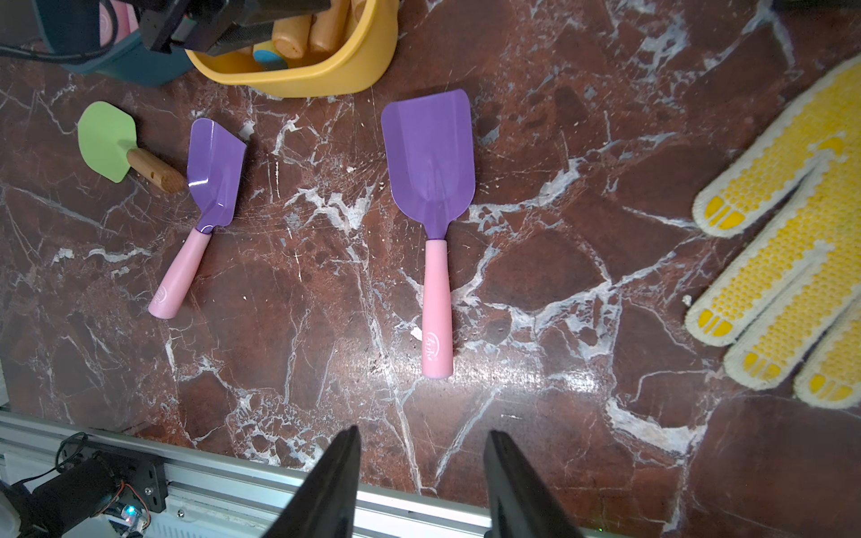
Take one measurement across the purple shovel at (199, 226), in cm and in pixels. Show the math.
True size ≈ 18.6 cm
Opposite edges: (180, 306), (223, 128)
Size in pixels = √((223 - 180)² + (306 - 128)²) = 183 px
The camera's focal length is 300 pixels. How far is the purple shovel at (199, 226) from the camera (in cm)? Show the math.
Depth = focal length × true size / size in pixels = 300 × 18.6 / 183 = 30.5 cm
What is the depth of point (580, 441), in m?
0.24
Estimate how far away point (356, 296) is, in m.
0.28
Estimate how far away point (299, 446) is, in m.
0.33
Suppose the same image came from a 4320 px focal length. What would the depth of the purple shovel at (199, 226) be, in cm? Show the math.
Depth = focal length × true size / size in pixels = 4320 × 18.6 / 183 = 439.1 cm
